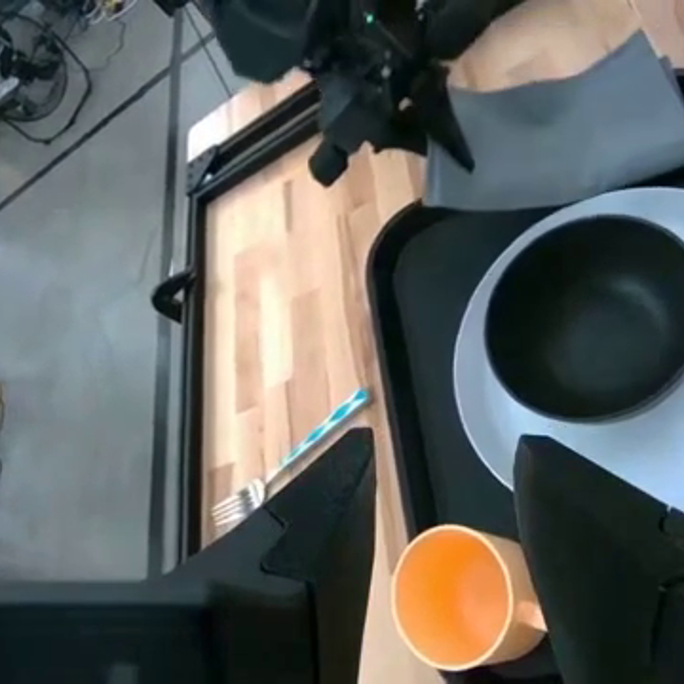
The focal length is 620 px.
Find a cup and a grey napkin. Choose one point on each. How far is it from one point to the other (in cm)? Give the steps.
Cup: pixel (466, 608), depth ~ 44.2 cm
Grey napkin: pixel (584, 133), depth ~ 54.5 cm
Gap in the image plane ~ 39.6 cm
Depth gap = 54.5 - 44.2 = 10.3 cm
Distance = sqrt(gap in the image plane**2 + depth gap**2) = sqrt(39.6**2 + 10.3**2) = 40.9 cm
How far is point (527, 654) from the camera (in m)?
0.427
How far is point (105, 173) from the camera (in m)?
3.114
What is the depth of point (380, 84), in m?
0.423
